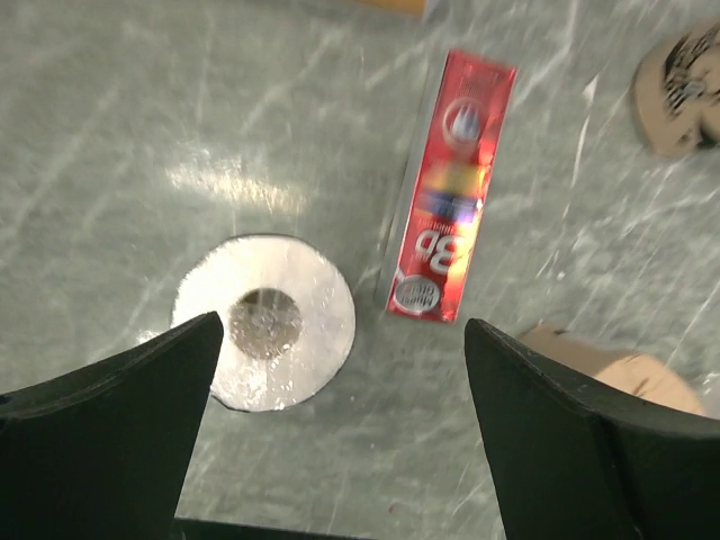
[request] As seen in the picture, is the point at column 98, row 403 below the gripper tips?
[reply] yes
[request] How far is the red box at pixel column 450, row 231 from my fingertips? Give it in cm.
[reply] 19.7
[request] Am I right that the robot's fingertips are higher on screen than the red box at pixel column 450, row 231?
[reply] no
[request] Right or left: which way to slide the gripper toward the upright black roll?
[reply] left
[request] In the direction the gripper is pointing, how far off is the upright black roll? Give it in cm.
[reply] 5.3
